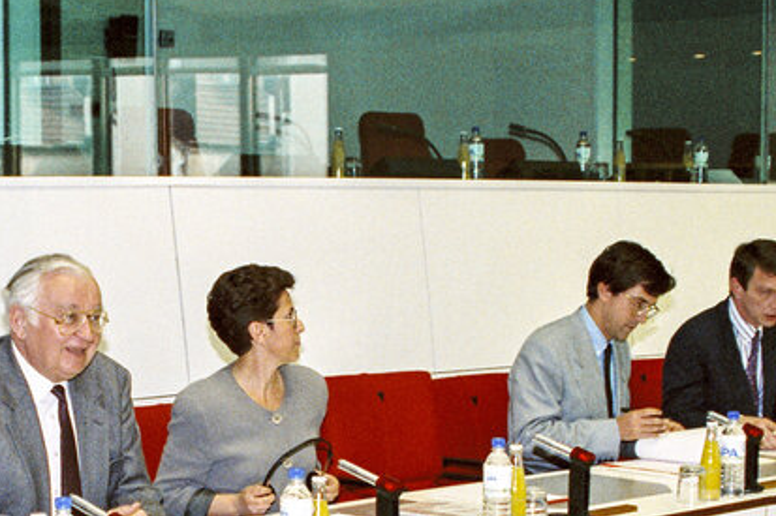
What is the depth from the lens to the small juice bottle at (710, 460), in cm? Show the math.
Edges: (712, 419), (709, 500)
Real size across the view ≈ 21.1 cm
Size in the image = √((712 - 709)² + (500 - 419)²) = 81 px
Focal length ≈ 1500 px
Depth = focal length × real size / size in the image = 1500 × 21.1 / 81 = 390.7 cm
